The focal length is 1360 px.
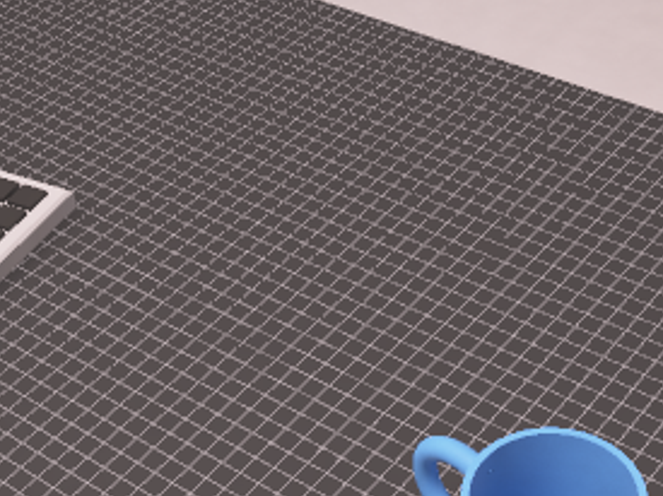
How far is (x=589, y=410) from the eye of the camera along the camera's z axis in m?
0.62

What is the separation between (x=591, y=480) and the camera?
51.9cm

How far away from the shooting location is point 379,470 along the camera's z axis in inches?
23.68

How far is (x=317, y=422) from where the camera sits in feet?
2.06

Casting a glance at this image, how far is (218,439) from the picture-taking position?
2.048 feet
